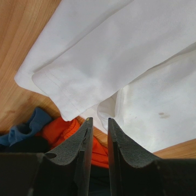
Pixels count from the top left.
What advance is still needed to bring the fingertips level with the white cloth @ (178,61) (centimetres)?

4.2 centimetres

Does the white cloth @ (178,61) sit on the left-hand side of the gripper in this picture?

no

